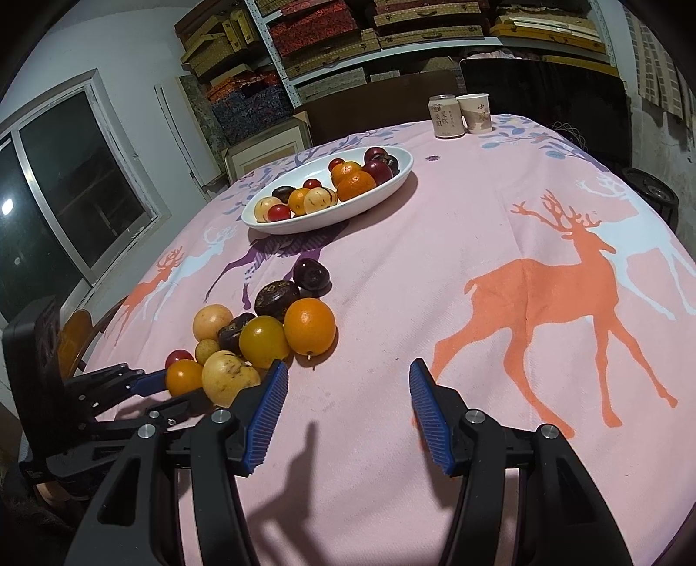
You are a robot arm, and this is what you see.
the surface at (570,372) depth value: 0.111 meters
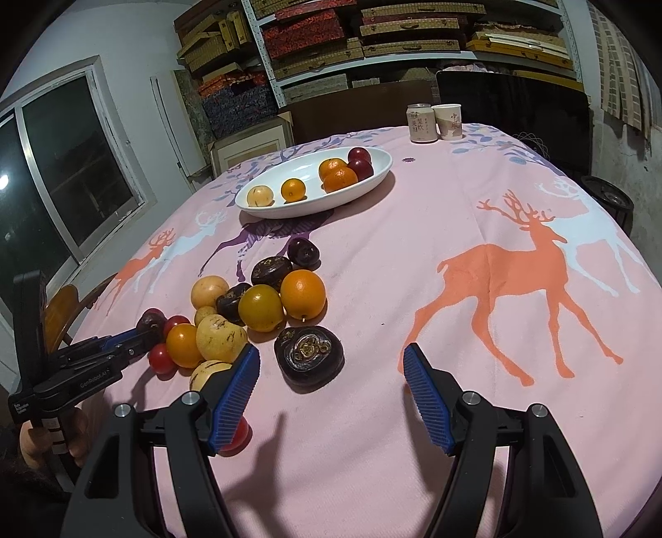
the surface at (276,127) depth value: 1.297 meters
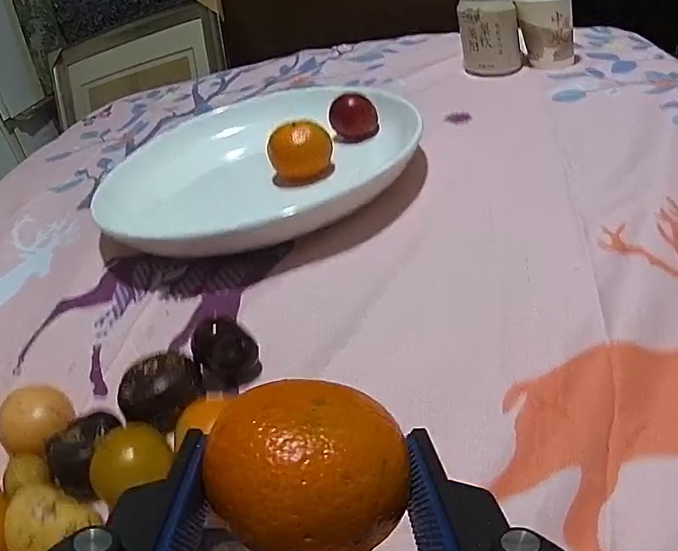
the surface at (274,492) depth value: 0.092 meters
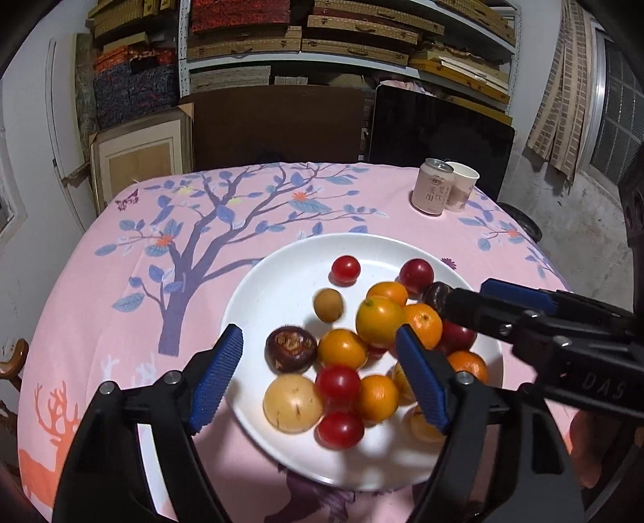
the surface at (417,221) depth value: 0.385 meters
